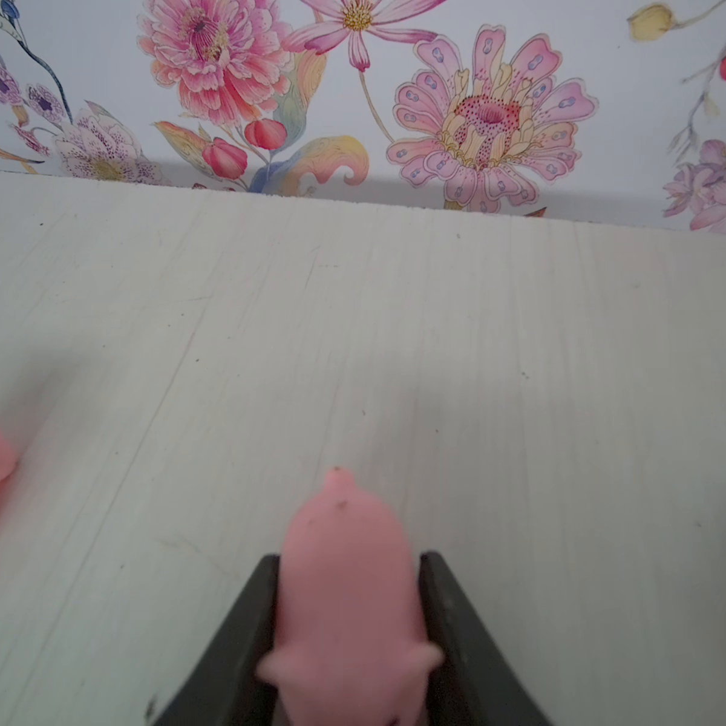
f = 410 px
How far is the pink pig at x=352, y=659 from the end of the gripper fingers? Distance is 2.8 centimeters.
